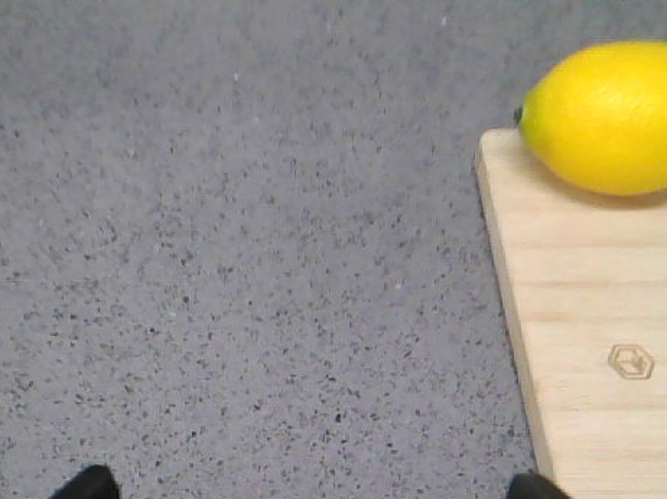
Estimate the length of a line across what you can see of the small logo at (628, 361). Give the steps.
True size ≈ 1.7 cm
Endpoints: (608, 361), (653, 361)
Size in the image = 653 - 608 = 45 px
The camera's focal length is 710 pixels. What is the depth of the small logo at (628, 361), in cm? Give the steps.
Depth = focal length * true size / size in the image = 710 * 1.7 / 45 = 26.8 cm
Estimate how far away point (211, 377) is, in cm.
29.6
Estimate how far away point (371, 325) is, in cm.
31.2
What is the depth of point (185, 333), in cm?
30.7
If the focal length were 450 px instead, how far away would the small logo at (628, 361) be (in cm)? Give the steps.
Depth = focal length * true size / size in the image = 450 * 1.7 / 45 = 17.0 cm
